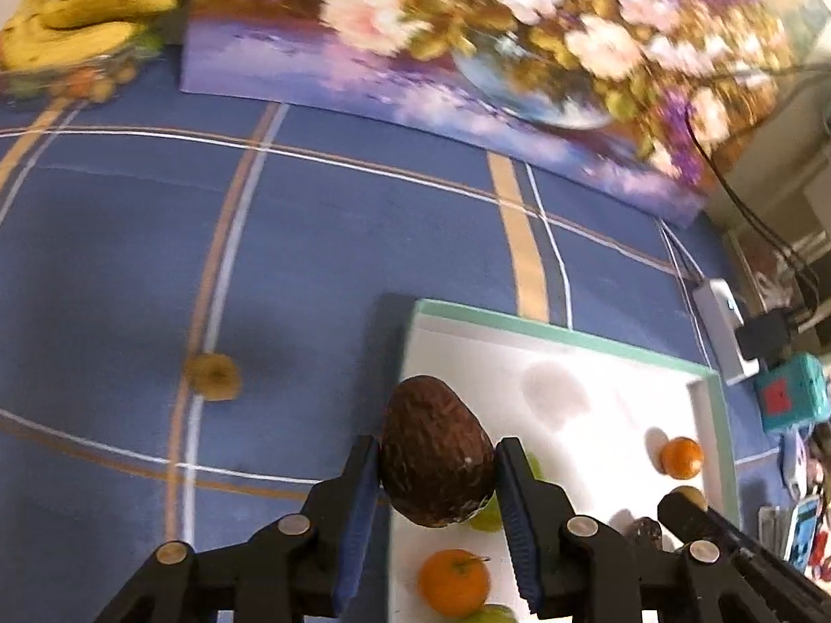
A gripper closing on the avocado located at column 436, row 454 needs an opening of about 1.2 in.
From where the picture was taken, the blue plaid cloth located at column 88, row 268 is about 7.2 in away.
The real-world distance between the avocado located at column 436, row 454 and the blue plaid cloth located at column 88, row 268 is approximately 9.1 in.
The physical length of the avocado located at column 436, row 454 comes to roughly 1.7 in.
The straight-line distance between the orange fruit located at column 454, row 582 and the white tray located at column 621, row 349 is 7.7 in.
